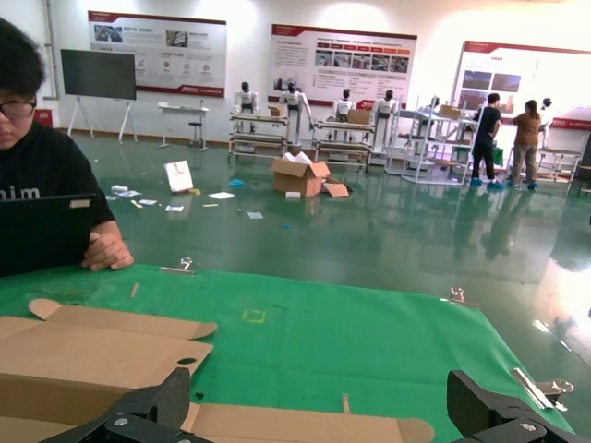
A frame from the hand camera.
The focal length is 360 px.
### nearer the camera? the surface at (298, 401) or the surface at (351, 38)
surface at (298, 401)

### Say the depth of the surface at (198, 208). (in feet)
12.5

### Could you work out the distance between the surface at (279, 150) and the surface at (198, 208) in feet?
9.5

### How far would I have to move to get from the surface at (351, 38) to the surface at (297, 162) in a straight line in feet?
8.6

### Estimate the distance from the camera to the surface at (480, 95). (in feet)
17.5

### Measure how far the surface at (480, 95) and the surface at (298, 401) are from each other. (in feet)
19.6

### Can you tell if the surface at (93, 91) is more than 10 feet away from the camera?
yes

